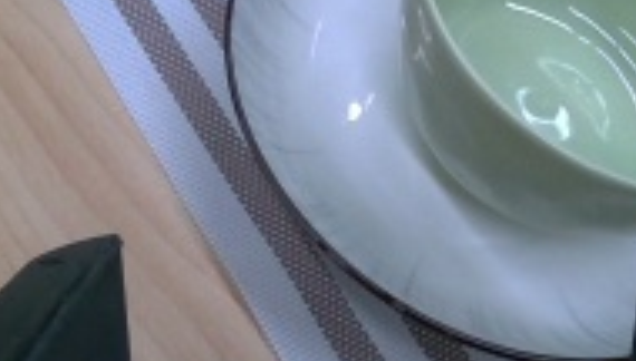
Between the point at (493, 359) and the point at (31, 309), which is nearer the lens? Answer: the point at (31, 309)
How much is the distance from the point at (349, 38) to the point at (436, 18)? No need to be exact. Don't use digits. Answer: three inches
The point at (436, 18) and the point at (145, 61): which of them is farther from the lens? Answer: the point at (145, 61)
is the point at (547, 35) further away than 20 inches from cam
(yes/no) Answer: no
